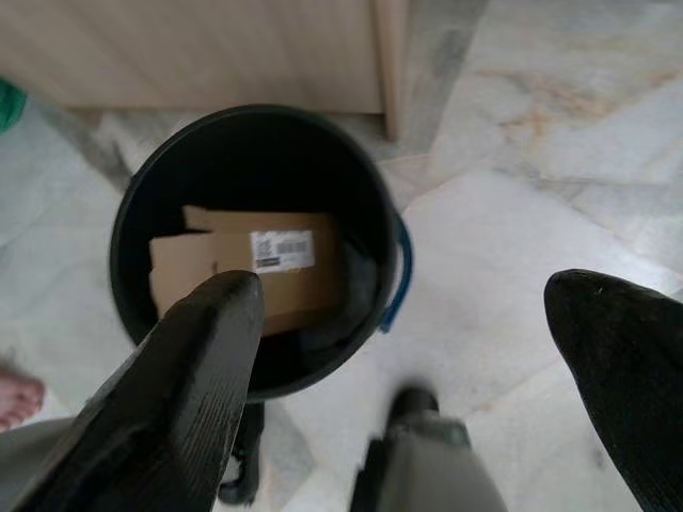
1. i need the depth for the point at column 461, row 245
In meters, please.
approximately 0.663 meters
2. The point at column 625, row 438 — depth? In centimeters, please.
approximately 7.2 centimeters
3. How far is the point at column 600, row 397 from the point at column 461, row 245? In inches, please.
approximately 23.7 inches
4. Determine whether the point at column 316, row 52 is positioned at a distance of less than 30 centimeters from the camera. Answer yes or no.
no
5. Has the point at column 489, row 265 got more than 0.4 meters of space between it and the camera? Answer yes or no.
yes
